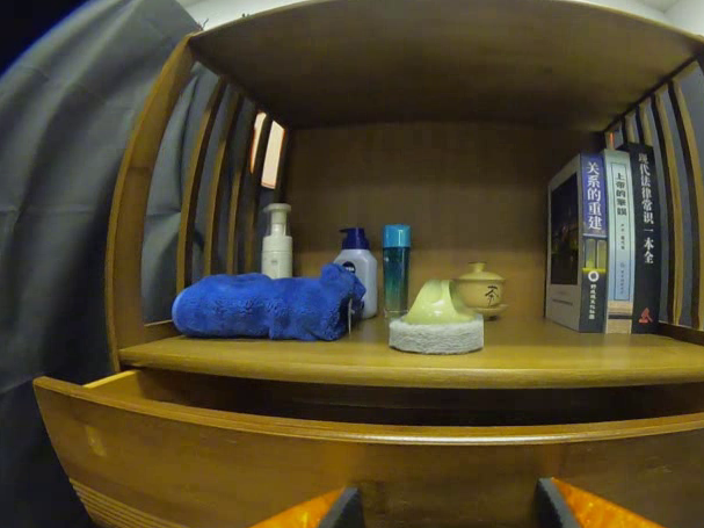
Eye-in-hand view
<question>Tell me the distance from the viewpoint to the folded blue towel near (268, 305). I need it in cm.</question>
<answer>32.7 centimeters</answer>
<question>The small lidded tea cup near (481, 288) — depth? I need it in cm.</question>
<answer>46.3 centimeters</answer>
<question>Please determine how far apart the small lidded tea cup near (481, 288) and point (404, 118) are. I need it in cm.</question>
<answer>36.4 centimeters</answer>
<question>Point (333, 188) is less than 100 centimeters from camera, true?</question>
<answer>yes</answer>
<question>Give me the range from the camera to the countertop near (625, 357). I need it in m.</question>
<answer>0.216 meters</answer>
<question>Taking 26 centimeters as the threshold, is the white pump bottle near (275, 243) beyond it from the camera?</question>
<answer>yes</answer>
